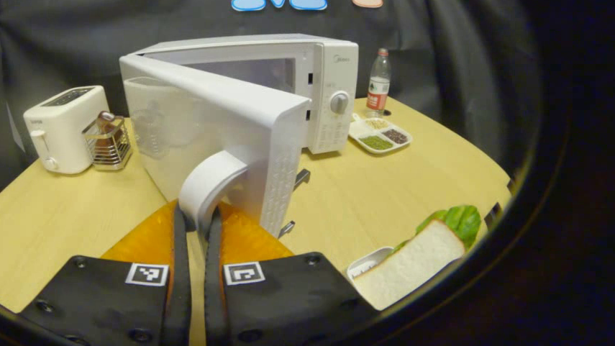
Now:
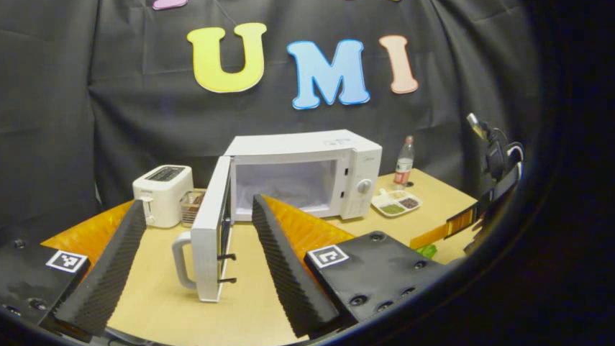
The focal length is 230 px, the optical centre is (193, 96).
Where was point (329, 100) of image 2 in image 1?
[277, 2]
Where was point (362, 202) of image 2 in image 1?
[338, 127]
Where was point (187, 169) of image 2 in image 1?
[97, 89]
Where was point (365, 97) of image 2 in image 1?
[322, 4]
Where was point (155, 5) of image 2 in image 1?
out of view
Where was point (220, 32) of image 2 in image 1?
out of view
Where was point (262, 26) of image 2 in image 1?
out of view
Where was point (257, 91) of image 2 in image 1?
out of view
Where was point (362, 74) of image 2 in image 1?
out of view
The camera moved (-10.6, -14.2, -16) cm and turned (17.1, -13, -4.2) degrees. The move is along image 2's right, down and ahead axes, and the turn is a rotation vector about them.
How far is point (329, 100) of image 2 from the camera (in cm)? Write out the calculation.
In image 1: (277, 2)
Lens distortion: too large to triangulate
Depth by eye: about 86.4 cm
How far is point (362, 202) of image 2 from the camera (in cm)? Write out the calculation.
In image 1: (338, 127)
Lens distortion: too large to triangulate
Depth by eye: about 45.0 cm
